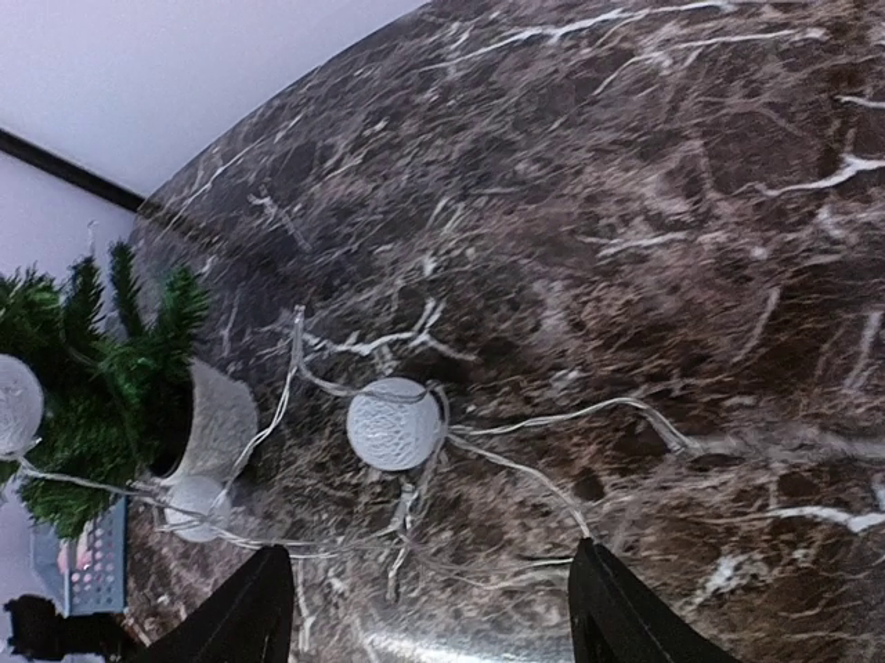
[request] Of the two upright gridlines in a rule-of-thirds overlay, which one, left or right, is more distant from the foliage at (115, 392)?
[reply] right
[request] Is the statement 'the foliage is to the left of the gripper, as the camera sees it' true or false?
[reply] true
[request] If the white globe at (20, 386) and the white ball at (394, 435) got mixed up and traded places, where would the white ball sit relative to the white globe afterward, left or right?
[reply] left
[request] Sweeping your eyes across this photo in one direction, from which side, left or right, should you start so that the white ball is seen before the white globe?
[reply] right
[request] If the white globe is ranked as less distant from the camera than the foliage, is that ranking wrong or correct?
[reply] correct
